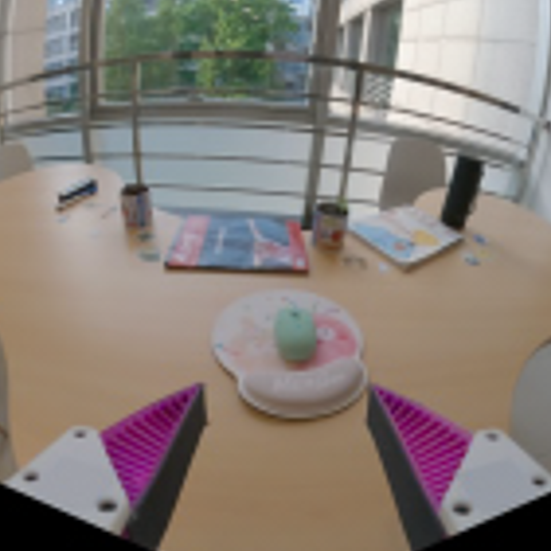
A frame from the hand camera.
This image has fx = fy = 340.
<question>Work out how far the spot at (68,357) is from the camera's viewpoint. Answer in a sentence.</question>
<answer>The z-distance from the camera to the spot at (68,357) is 17.2in.</answer>
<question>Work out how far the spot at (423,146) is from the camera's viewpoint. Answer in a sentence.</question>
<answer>The z-distance from the camera to the spot at (423,146) is 58.7in.</answer>
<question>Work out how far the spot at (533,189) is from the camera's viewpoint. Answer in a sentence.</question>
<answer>The z-distance from the camera to the spot at (533,189) is 72.6in.</answer>
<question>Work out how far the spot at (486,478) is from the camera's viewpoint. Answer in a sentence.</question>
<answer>The z-distance from the camera to the spot at (486,478) is 2.8in.</answer>
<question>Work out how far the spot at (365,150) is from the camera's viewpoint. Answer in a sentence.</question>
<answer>The z-distance from the camera to the spot at (365,150) is 76.8in.</answer>
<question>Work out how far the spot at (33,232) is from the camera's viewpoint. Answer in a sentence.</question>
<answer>The z-distance from the camera to the spot at (33,232) is 27.9in.</answer>
